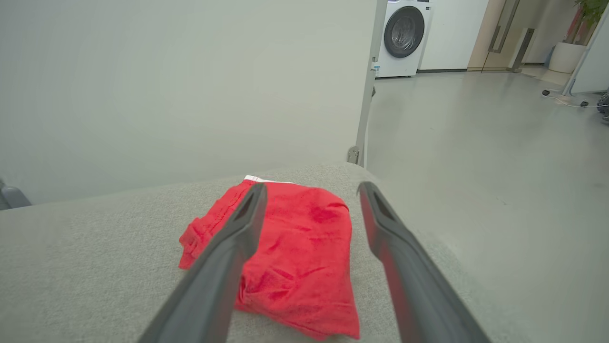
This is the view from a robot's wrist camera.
Need depth of point (59, 257) from the camera. Report lengths in cm. Format: JSON
Answer: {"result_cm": 21.2}
Need depth of point (72, 65) from the camera. Report lengths in cm. Format: JSON
Answer: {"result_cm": 42.6}
Need depth of point (187, 132) from the camera. Report lengths in cm. Format: JSON
Answer: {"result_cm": 55.8}
Need depth of point (321, 172) from the camera. Report lengths in cm. Format: JSON
Answer: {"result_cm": 36.4}
Need depth of point (318, 44) from the camera. Report lengths in cm. Format: JSON
Answer: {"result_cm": 52.3}
Need depth of point (158, 209) from the camera. Report lengths in cm. Format: JSON
Answer: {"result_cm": 27.3}
Point (80, 212) is how far from the camera in cm? Format: JSON
Answer: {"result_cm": 26.3}
